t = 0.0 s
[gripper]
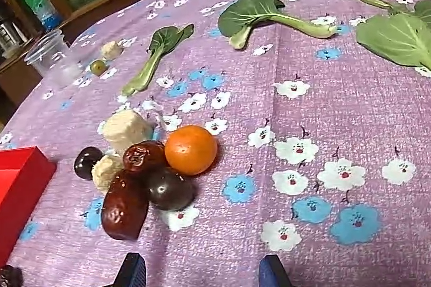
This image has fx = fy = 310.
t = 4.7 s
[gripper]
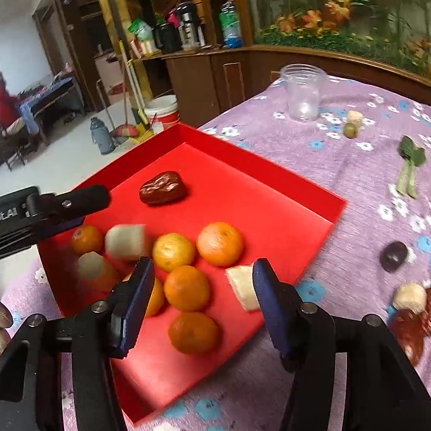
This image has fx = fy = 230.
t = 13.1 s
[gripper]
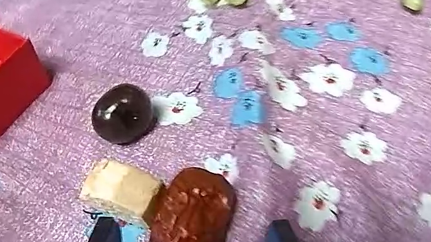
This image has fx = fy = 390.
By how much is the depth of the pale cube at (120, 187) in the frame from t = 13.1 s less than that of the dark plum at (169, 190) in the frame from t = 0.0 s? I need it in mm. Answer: 43 millimetres
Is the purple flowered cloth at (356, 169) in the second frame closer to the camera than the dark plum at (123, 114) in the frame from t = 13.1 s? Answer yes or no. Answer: no
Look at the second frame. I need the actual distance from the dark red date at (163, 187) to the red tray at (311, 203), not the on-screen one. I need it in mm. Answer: about 148 millimetres
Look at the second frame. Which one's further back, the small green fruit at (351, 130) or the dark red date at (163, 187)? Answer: the small green fruit
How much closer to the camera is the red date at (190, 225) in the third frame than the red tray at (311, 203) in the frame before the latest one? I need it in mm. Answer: 76 millimetres
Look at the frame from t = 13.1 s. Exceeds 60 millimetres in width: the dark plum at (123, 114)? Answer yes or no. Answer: no
